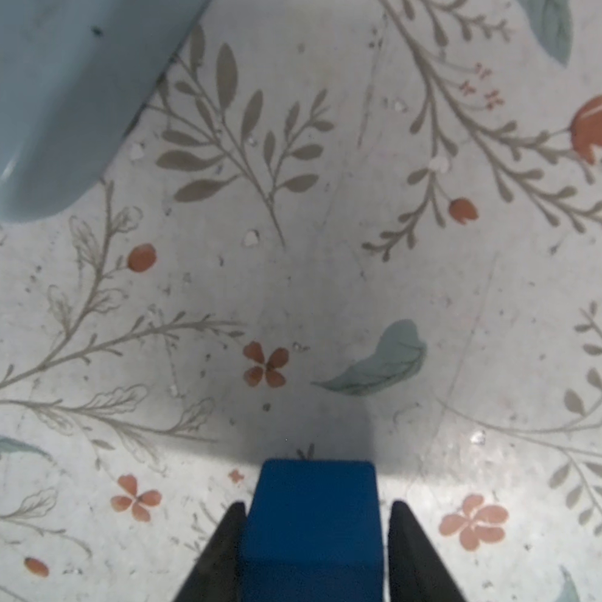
If your eyes travel down the frame, which of the pale blue stapler or the dark blue block located at (x=310, y=534) is the final one they meet?
the dark blue block
A lid slides in horizontally and hides the pale blue stapler only after hiding the dark blue block located at (x=310, y=534). From which side of the image does it enter: left or right?
right
Rotate this picture by 180°. Which side is the dark blue block located at (x=310, y=534) on relative to the pale blue stapler, left or right?
left
If you slide a card upward over the picture from the bottom, which of the dark blue block located at (x=310, y=534) or the pale blue stapler disappears sooner?
the dark blue block
